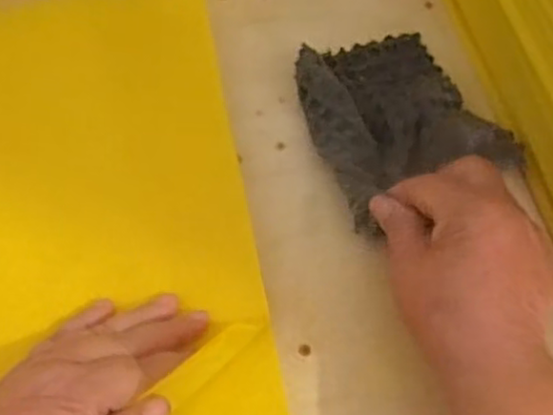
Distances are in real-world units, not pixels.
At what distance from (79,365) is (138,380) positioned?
27 millimetres

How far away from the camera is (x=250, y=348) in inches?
12.87

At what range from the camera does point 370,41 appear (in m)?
0.474

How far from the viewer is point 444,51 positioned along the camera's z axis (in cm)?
47.2

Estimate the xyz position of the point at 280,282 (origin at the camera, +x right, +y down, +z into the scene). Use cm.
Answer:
(0.2, 4.4, 38.7)

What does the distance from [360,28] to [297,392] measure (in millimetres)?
251

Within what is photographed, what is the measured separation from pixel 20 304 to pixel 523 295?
24.8 cm

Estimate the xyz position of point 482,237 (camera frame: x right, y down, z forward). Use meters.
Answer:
(0.092, 0.015, 0.319)

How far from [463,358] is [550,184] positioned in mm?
148

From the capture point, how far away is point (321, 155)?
423 mm

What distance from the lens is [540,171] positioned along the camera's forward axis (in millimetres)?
414

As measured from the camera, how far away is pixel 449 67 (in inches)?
18.34

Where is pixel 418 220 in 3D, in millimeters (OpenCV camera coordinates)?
(71, 9, 357)

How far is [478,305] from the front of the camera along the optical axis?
0.307m

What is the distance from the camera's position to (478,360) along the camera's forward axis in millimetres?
301

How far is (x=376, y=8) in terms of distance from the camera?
48.9 cm

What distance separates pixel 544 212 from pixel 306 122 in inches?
5.89
